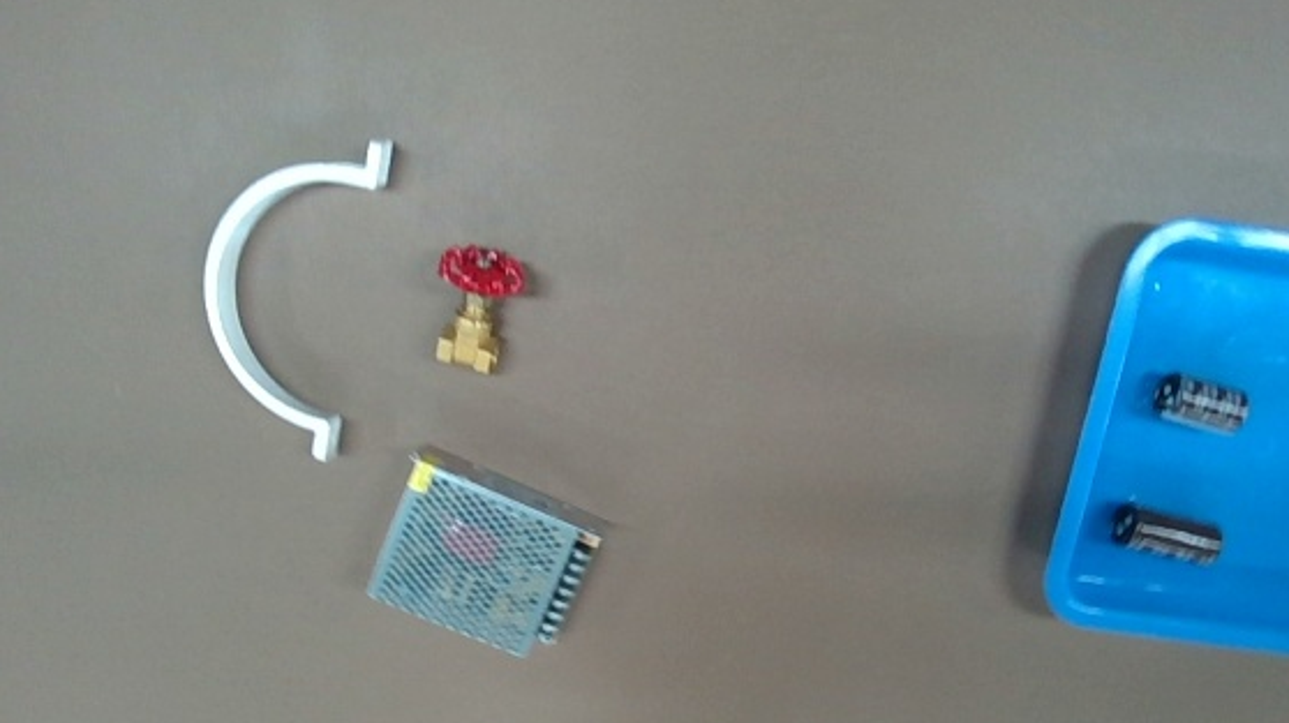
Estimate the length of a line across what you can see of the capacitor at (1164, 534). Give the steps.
Physical span ≈ 6.7 cm
Edge pixels: (1115, 521), (1220, 549)
Apparent span = sqrt((1220 - 1115)^2 + (549 - 521)^2) = 109 px
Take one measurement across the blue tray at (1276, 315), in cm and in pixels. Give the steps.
Physical span ≈ 26.5 cm
Edge pixels: (1220, 642), (1274, 232)
Apparent span = sqrt((1274 - 1220)^2 + (642 - 232)^2) = 414 px
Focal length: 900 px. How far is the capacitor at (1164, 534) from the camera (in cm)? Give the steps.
Distance = focal length * physical span / apparent span = 900 * 6.7 / 109 = 55.3 cm
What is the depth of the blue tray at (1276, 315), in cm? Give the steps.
Distance = focal length * physical span / apparent span = 900 * 26.5 / 414 = 57.6 cm
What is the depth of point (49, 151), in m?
0.544
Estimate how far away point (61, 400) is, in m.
0.584
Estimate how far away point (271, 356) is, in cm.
57.7
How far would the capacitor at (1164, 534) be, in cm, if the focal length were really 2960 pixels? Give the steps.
Distance = focal length * physical span / apparent span = 2960 * 6.7 / 109 = 181.9 cm
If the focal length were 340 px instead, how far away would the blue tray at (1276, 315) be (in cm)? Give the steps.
Distance = focal length * physical span / apparent span = 340 * 26.5 / 414 = 21.8 cm
